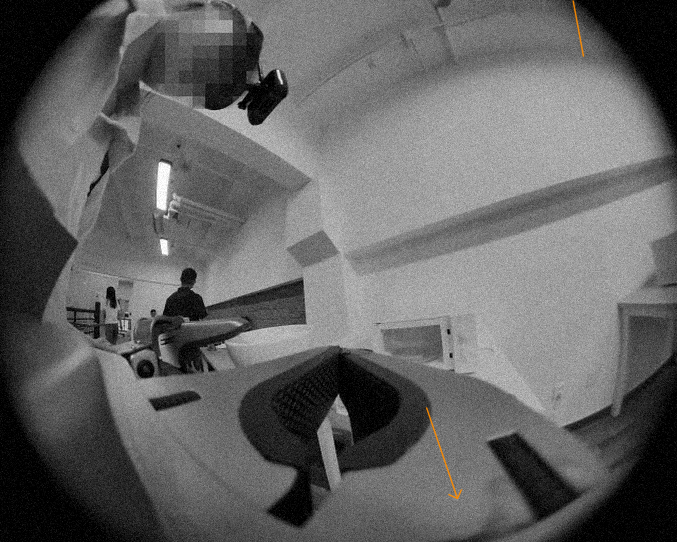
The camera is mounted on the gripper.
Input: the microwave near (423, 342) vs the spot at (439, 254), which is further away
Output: The spot at (439, 254), it's more distant.
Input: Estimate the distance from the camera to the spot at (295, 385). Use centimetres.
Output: Roughly 6.4 cm.
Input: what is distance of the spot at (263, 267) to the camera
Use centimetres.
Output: Approximately 180.9 cm.
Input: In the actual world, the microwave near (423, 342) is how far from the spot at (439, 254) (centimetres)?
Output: 50.4 cm
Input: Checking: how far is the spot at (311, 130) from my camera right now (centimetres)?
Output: Somewhere near 134.1 cm.
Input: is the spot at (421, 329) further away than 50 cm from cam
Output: yep
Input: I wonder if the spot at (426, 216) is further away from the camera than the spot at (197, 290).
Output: nope
